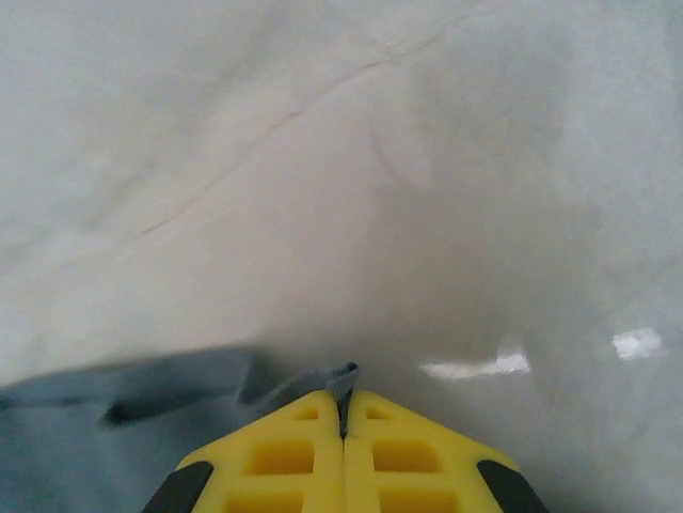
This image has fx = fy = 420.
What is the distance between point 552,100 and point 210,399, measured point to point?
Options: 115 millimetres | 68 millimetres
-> 115 millimetres
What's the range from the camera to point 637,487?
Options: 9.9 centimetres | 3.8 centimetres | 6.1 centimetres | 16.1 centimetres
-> 9.9 centimetres
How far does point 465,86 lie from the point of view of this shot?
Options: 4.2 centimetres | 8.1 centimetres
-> 8.1 centimetres
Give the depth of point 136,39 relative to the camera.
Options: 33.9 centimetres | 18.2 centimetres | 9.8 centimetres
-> 9.8 centimetres
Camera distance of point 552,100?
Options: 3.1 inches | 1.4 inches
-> 3.1 inches
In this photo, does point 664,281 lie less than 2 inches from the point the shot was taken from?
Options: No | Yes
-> No
